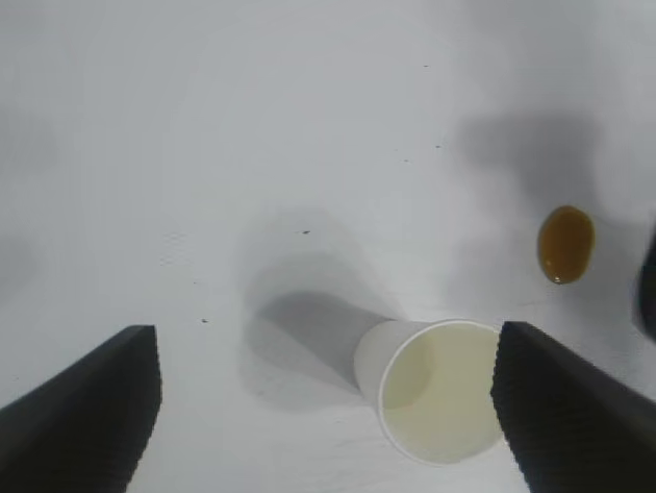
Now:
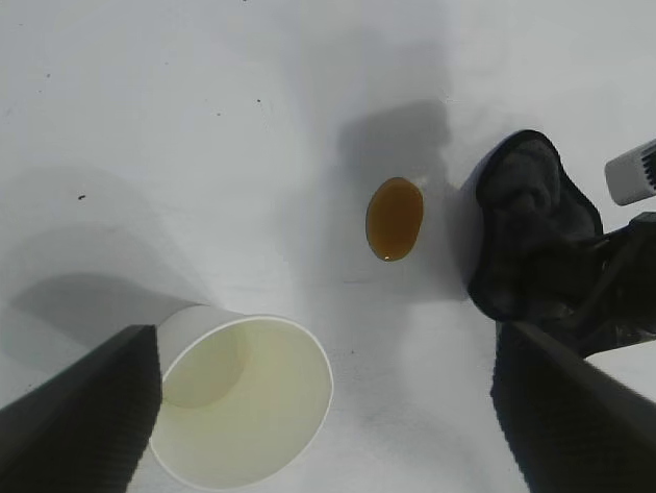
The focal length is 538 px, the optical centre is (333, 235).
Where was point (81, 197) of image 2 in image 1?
[306, 232]
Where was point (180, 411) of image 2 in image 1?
[382, 409]
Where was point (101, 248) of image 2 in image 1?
[319, 272]
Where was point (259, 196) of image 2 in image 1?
[439, 227]
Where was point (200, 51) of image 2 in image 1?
[389, 111]
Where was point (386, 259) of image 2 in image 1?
[557, 281]
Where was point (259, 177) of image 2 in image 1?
[439, 211]
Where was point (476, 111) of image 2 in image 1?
[641, 138]
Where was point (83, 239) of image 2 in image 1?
[306, 264]
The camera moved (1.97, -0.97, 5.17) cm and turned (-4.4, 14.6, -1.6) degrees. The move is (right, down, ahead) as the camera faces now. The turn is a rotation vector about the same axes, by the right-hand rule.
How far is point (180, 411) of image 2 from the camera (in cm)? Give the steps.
Same point in image 1: (382, 409)
Lens distortion: small
Without the rotation = (382, 409) rotated by (4.4, -14.6, 1.6) degrees = (240, 365)
Disparity in x = 240 - 180 = 60 px
Pixels from centre = 240 - 333 = -93 px
Depth = (focal length × move right - pixels from centre × move ahead) / disparity = (538 × 1.97 - (-93) × 5.17) / 60 = (1059.86 - (-480.81)) / 60 = 1540.67 / 60 = 25.7 cm
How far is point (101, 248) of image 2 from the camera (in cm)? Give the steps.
Same point in image 1: (319, 272)
Lens distortion: small
Without the rotation = (319, 272) rotated by (4.4, -14.6, 1.6) degrees = (177, 229)
Disparity in x = 177 - 101 = 76 px
Pixels from centre = 177 - 333 = -156 px
Depth = (focal length × move right - pixels from centre × move ahead) / disparity = (538 × 1.97 - (-156) × 5.17) / 76 = (1059.86 - (-806.52)) / 76 = 1866.38 / 76 = 24.6 cm
